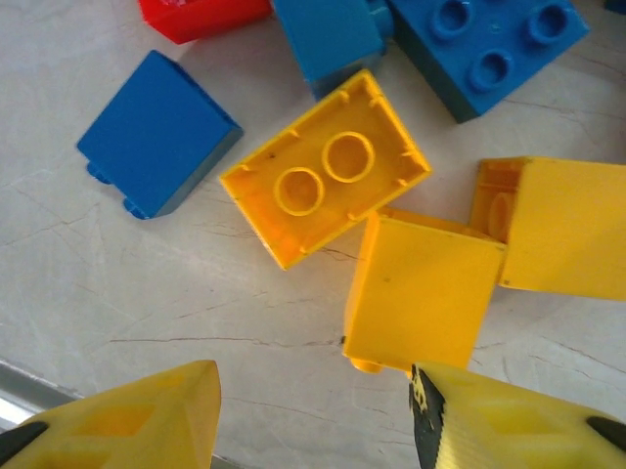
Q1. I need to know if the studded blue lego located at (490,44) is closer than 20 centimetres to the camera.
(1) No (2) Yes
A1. (2)

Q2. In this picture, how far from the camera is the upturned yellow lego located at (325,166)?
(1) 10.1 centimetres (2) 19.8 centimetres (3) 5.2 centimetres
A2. (1)

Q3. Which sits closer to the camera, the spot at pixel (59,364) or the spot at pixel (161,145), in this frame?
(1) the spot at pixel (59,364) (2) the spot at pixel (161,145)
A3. (2)

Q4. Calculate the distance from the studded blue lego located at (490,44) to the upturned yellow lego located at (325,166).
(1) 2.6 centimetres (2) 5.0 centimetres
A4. (2)

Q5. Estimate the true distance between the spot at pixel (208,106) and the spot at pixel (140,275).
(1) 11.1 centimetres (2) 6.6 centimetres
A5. (2)

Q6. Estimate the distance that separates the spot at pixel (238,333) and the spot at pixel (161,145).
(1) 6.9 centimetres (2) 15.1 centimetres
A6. (1)

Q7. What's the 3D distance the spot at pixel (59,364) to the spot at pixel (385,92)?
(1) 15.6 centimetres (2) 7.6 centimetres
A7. (1)

